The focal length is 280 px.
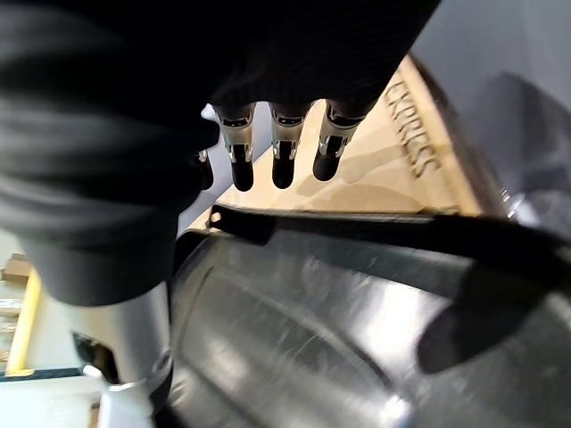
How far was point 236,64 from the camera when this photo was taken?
0.060 meters

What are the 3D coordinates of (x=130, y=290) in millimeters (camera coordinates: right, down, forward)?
(-34, 15, 69)

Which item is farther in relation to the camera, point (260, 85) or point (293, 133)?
point (293, 133)

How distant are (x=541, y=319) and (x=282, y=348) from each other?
0.149 m

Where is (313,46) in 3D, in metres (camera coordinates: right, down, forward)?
(0.010, -0.042, 0.065)

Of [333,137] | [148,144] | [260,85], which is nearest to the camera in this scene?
[148,144]

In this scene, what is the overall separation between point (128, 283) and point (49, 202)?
0.081 ft

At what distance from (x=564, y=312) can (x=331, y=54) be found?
0.169 metres

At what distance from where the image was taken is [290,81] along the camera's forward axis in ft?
0.246

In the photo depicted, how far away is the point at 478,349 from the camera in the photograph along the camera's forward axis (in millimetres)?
150

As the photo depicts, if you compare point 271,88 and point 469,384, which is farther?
point 469,384

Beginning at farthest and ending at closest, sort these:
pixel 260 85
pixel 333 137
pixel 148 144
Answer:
1. pixel 333 137
2. pixel 260 85
3. pixel 148 144

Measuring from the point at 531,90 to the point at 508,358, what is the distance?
0.200 meters

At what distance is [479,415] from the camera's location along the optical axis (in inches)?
5.41

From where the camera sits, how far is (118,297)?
0.225 ft

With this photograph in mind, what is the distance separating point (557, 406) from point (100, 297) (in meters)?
0.192

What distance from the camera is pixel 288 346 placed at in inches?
7.93

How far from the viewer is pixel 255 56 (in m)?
0.062

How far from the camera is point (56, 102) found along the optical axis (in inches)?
1.78

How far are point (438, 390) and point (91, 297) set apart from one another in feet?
0.563

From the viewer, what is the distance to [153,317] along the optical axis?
0.078 metres

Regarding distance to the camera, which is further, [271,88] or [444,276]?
[444,276]

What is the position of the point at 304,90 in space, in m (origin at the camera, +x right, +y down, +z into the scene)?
(0.009, -0.038, 0.079)
